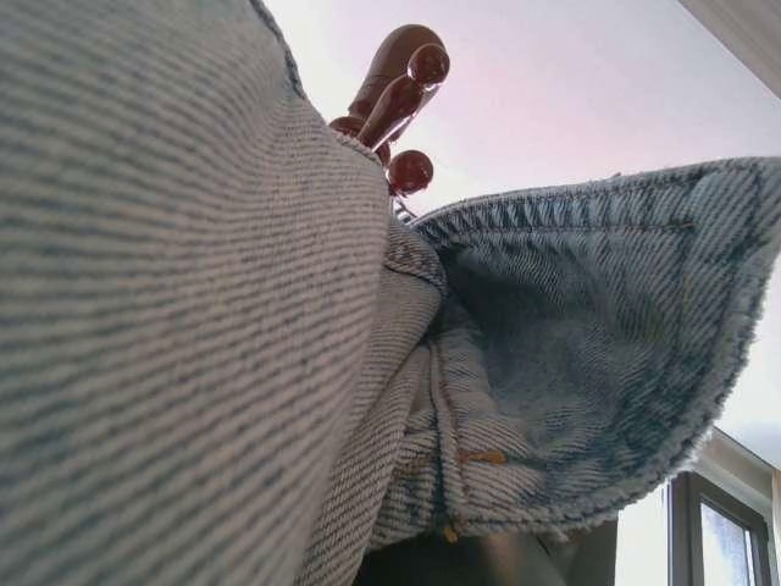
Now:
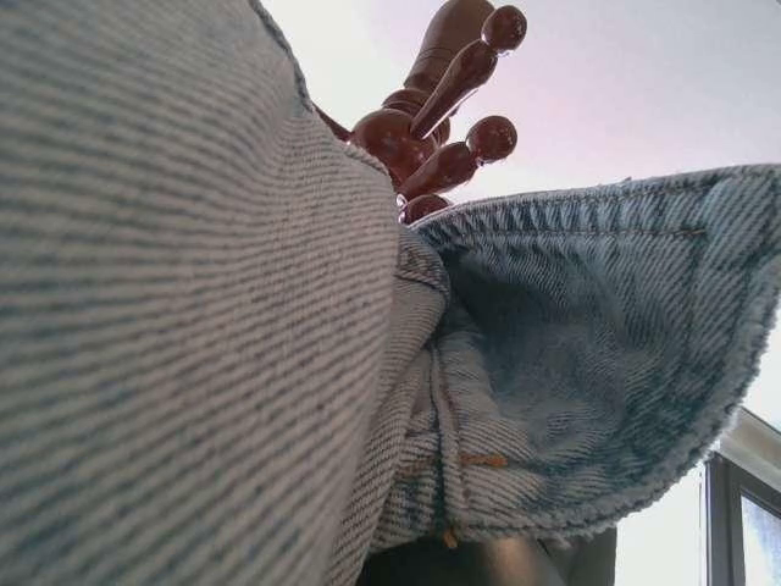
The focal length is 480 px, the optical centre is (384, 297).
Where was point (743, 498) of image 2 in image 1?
[704, 506]
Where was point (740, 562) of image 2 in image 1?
[700, 569]
